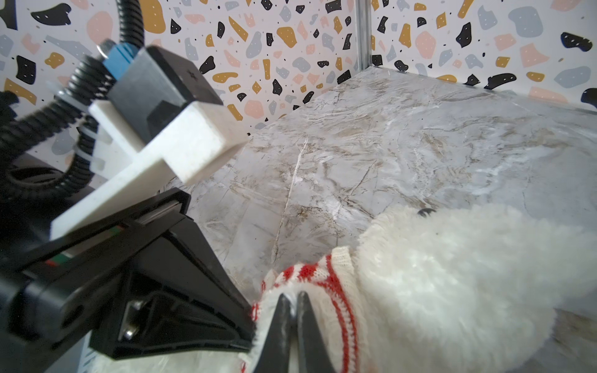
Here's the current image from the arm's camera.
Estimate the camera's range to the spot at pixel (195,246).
125 mm

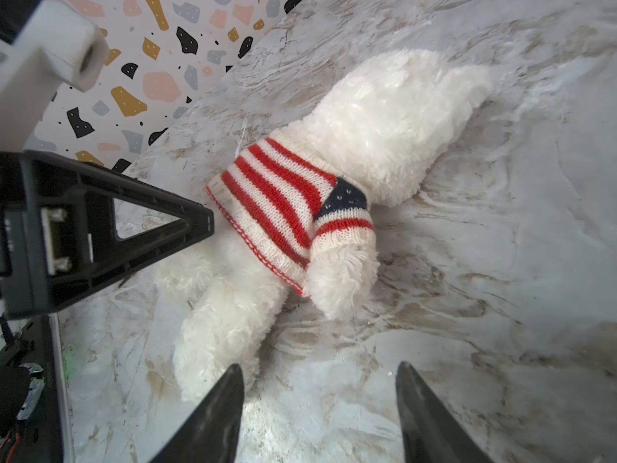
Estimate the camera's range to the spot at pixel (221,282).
198 mm

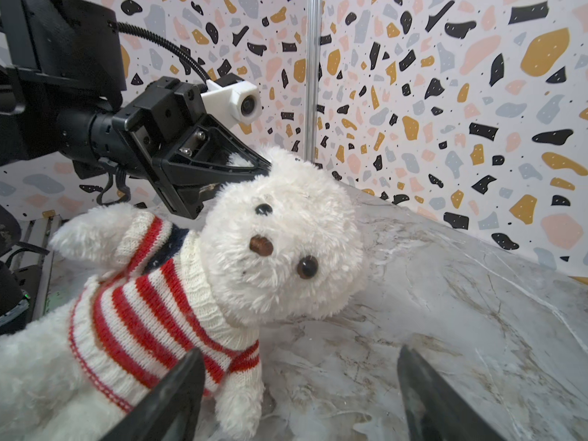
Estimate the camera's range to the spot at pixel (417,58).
570 mm

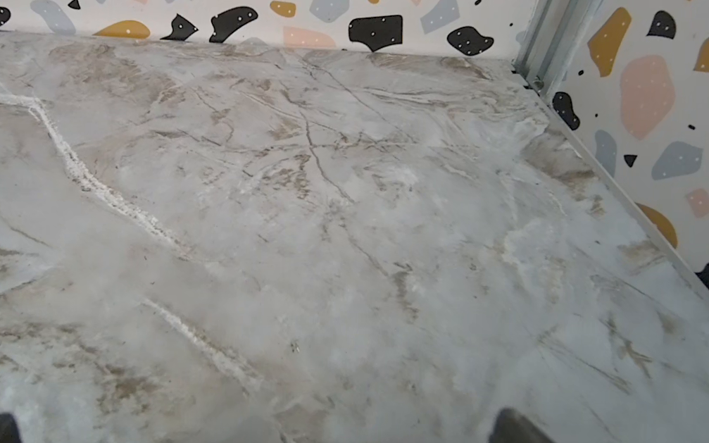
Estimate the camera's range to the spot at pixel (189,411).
194 mm

